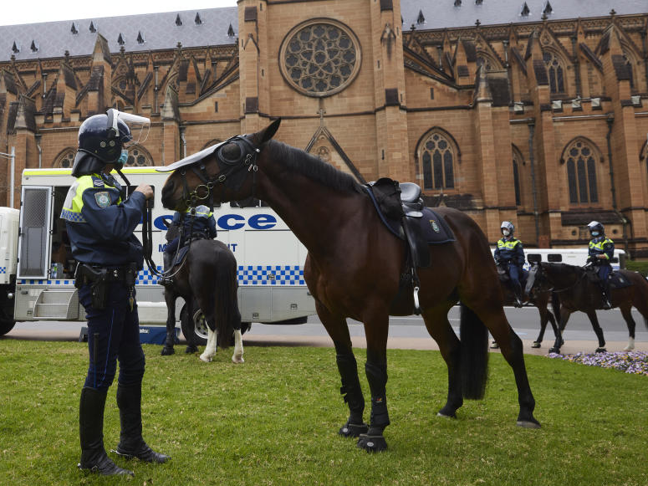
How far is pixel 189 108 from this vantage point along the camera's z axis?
29.9 metres

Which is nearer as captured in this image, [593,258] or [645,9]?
[593,258]

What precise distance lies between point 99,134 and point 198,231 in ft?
16.7

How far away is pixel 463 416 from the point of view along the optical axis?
472 centimetres

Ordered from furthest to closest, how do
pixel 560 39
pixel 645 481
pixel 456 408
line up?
pixel 560 39
pixel 456 408
pixel 645 481

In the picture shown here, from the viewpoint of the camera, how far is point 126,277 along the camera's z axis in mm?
3127

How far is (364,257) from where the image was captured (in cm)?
365

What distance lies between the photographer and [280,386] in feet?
19.1

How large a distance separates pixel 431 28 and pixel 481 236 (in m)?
43.6

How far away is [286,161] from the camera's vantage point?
3670 mm

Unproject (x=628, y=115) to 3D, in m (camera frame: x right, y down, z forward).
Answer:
(19.31, -8.11, 33.03)

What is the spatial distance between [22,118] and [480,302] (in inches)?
1412

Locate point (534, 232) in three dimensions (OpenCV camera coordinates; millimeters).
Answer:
(13677, -724, 33588)

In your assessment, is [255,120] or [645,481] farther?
[255,120]

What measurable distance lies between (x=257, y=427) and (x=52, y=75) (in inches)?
2001

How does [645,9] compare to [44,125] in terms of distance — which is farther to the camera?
[645,9]

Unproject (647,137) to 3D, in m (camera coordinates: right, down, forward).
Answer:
(19.65, -6.44, 31.70)

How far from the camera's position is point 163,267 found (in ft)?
32.8

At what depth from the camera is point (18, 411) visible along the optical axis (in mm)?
4396

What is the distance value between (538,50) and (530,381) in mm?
34578

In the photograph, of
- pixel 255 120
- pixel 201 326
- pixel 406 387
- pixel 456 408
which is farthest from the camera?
pixel 255 120

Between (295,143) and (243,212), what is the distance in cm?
1845

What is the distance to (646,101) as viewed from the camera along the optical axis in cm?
3394
